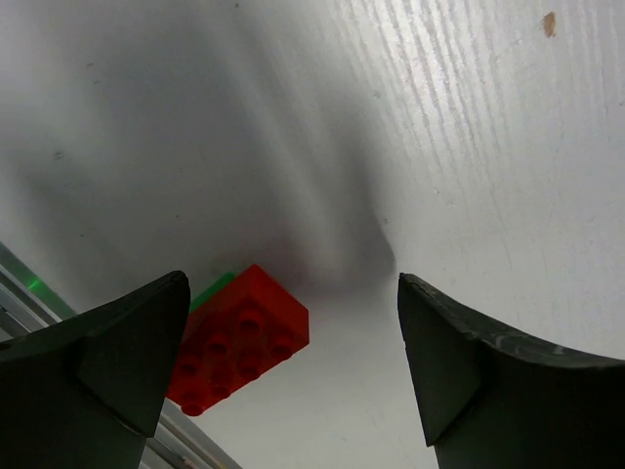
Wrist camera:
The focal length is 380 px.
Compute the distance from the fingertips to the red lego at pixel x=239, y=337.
About 2.9 cm
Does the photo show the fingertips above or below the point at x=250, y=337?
Above
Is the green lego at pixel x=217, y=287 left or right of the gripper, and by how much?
3.1 cm to the left
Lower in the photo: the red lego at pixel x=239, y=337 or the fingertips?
The red lego at pixel x=239, y=337
